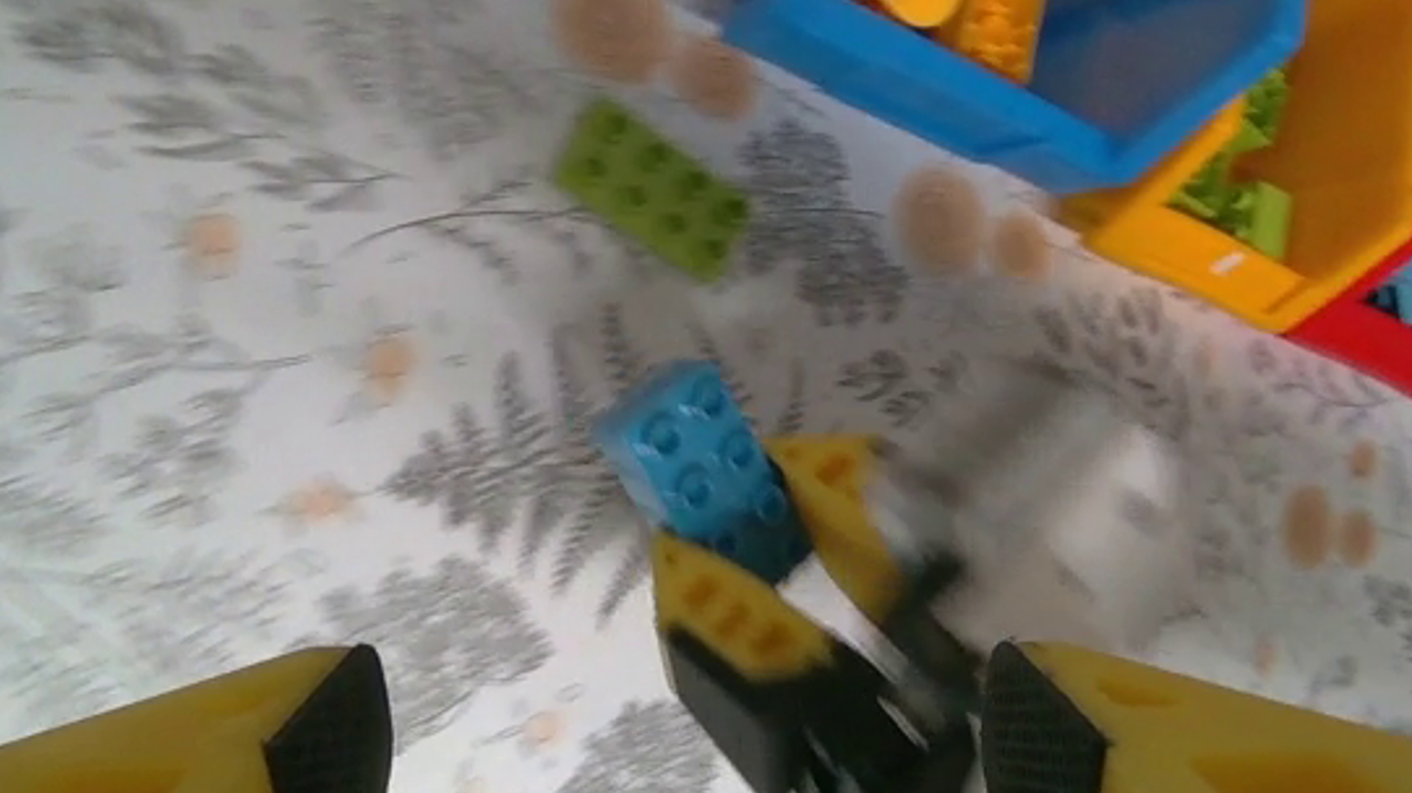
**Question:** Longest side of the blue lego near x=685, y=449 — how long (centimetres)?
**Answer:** 6.2cm.

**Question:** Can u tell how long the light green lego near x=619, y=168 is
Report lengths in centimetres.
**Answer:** 6.3cm.

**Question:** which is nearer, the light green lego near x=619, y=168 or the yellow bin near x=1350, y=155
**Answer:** The light green lego.

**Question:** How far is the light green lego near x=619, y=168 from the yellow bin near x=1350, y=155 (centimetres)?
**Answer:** 31.4cm.

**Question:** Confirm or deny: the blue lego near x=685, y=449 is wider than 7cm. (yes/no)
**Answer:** No.

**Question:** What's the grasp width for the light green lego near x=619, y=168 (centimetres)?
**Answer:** 3.2cm.

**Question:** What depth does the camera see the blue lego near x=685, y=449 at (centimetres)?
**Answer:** 25.5cm.

